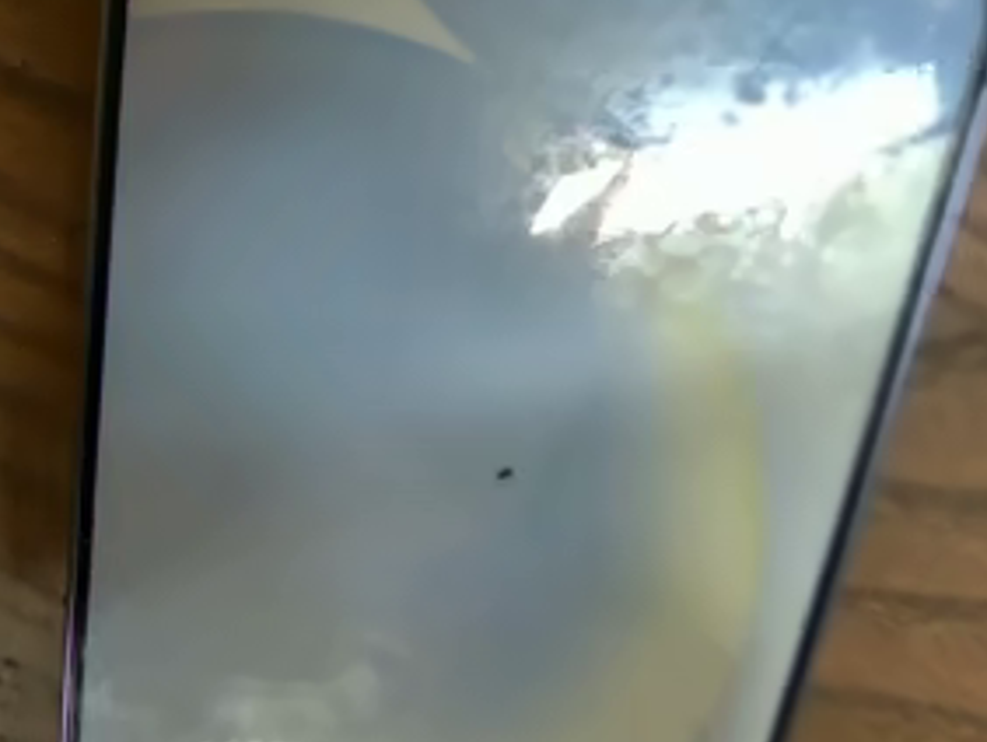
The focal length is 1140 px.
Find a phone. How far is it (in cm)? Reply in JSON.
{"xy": [547, 103], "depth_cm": 9.6}
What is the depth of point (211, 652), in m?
0.115
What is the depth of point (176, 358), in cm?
10.4
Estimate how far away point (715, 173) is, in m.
0.098
